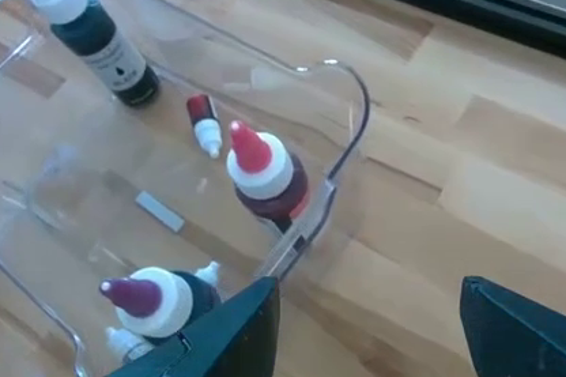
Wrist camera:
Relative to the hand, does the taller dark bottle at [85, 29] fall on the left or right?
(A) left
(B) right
A
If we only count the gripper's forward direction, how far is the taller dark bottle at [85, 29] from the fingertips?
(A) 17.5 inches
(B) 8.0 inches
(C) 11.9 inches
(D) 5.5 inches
B
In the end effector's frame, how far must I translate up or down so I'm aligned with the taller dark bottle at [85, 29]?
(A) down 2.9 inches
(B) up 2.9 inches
B
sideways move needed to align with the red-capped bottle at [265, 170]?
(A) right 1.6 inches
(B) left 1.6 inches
B
